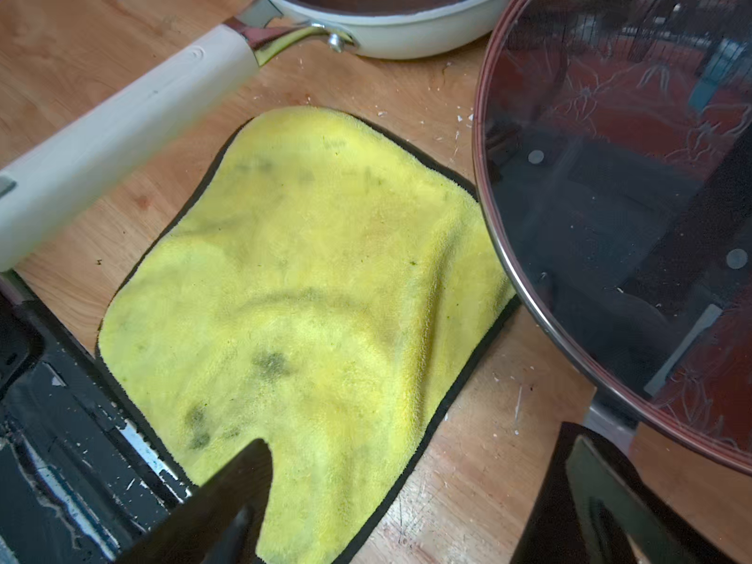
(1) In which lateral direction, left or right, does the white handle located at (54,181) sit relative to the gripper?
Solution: left
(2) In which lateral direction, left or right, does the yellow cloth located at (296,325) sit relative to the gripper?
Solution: left
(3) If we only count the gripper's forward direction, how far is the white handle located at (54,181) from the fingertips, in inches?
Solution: 3.8 in
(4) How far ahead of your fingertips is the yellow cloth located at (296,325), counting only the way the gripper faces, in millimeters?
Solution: 143 mm
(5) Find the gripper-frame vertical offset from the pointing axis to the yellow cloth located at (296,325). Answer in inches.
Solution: 2.3 in down
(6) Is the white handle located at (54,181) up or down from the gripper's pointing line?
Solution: up
